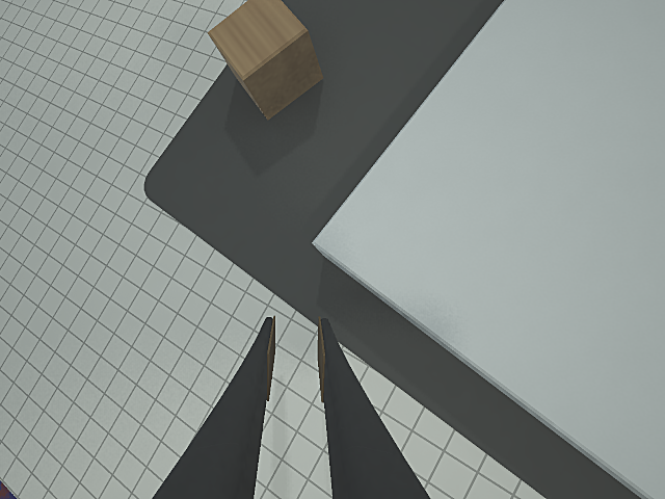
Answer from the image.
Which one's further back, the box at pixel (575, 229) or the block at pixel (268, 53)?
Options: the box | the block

the block

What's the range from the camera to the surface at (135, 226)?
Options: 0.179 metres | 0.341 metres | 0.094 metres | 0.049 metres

0.179 metres

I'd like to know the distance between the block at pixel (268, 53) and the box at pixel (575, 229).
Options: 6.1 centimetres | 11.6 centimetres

11.6 centimetres

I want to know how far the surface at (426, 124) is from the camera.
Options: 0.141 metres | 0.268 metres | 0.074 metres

0.141 metres

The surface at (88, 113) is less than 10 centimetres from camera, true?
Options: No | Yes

No

